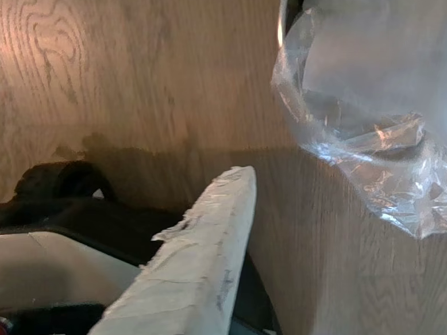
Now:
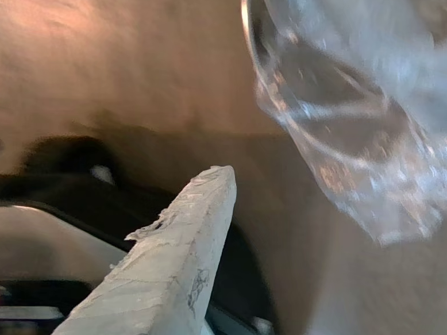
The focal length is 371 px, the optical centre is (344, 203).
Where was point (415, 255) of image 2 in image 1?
[409, 255]
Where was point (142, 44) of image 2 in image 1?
[135, 66]
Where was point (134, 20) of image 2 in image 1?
[127, 43]
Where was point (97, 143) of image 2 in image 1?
[91, 167]
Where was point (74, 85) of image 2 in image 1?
[64, 110]
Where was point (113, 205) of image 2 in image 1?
[123, 226]
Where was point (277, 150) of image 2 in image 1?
[273, 163]
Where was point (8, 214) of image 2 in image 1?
[20, 240]
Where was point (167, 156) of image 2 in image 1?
[162, 175]
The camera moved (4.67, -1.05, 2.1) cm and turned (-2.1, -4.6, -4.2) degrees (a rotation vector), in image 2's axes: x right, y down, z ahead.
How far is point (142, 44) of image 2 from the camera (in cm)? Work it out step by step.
Match in image 1: (135, 66)
Lens distortion: small
With the camera's turn undone = (135, 66) rotated by (2.1, 4.6, 4.2) degrees = (181, 43)
Disparity in x = 181 - 142 = 39 px
Pixels from centre = 181 - 344 = -163 px
Depth = (focal length · move right - pixels from centre · move ahead) / disparity = (371 · 4.67 - (-163) · 2.1) / 39 = (1732.57 - (-342.3)) / 39 = 2074.87 / 39 = 53.2 cm
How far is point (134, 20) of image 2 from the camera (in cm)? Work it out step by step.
Match in image 1: (127, 43)
Lens distortion: small
With the camera's turn undone = (127, 43) rotated by (2.1, 4.6, 4.2) degrees = (174, 19)
Disparity in x = 174 - 134 = 40 px
Pixels from centre = 174 - 344 = -170 px
Depth = (focal length · move right - pixels from centre · move ahead) / disparity = (371 · 4.67 - (-170) · 2.1) / 40 = (1732.57 - (-357)) / 40 = 2089.57 / 40 = 52.2 cm
